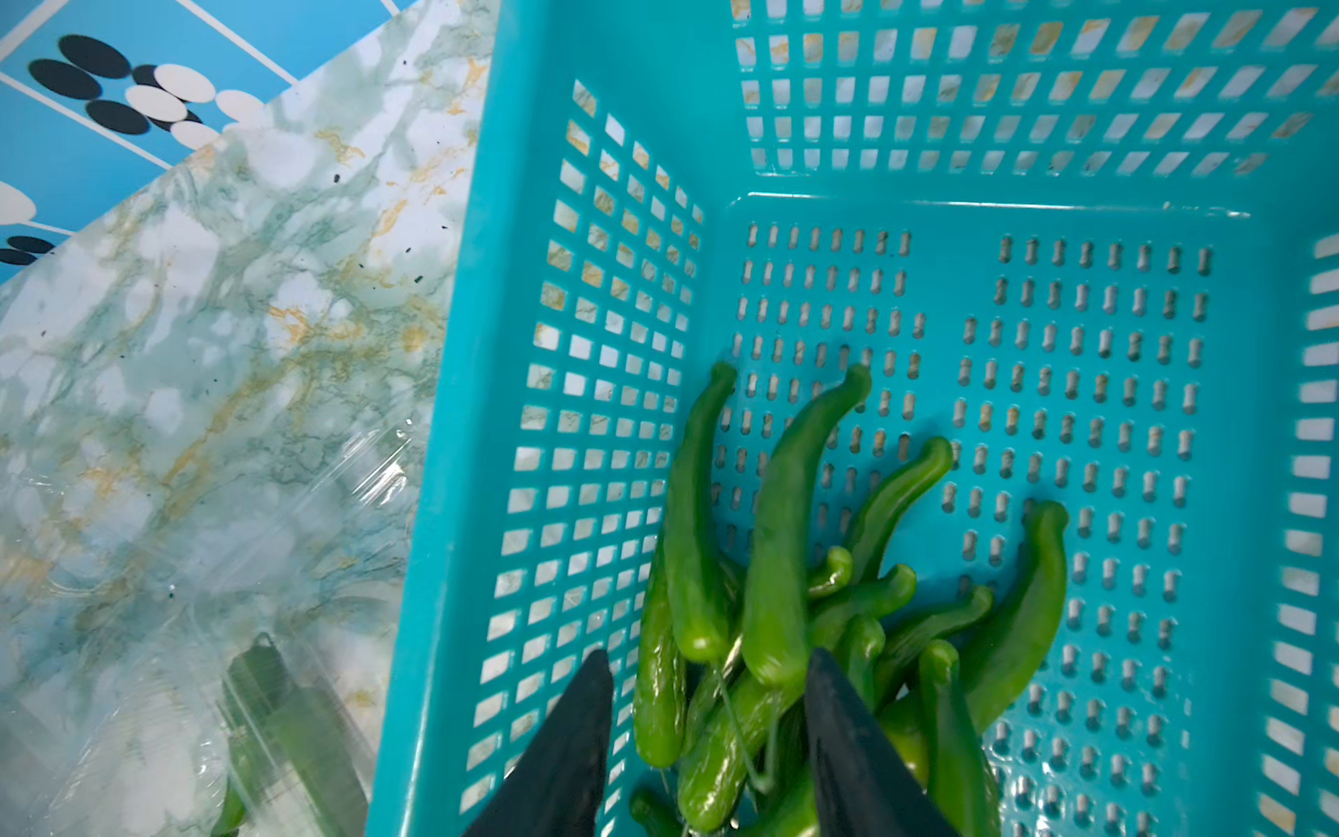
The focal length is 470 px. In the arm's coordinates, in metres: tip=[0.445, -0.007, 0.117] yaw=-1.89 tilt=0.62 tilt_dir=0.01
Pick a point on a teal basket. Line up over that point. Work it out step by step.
Teal basket: pixel (463, 363)
Spot straight below the gripper: (729, 610)
Gap right in the picture ≈ -0.059 m
Gap up in the picture ≈ 0.063 m
Picture right, in the arm's axes = (cos(yaw), sin(yaw)) = (cos(-1.89), sin(-1.89)) = (-0.314, -0.949)
Picture up, in the arm's axes = (-sin(yaw), cos(yaw)) = (0.949, -0.314)
Move = gap right × picture right + gap up × picture up = -0.059 × (-0.314, -0.949) + 0.063 × (0.949, -0.314) = (0.078, 0.036) m
Target = tip + move = (0.445, -0.007) + (0.078, 0.036) = (0.523, 0.029) m
Distance to move = √(0.078² + 0.036²) = 0.086 m
Lined up before moving (within 0.02 m)? 0.086 ≥ 0.02, so no
